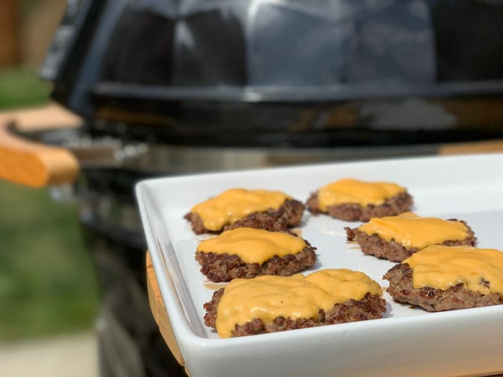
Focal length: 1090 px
The burger patty at <285, 324> — real length? Tell me briefly. -> Physically, the burger patty at <285, 324> is about 11.0 cm in length.
how long is the yellow melted cheese at <289, 296> actually, not in the image
Tell me briefly. -> Measured along its longest side, the yellow melted cheese at <289, 296> is about 9.8 cm.
For this image, determine the depth of the burger patty at <285, 324>. Tell me briefly. -> The distance between the lens and the burger patty at <285, 324> is 64.4 cm.
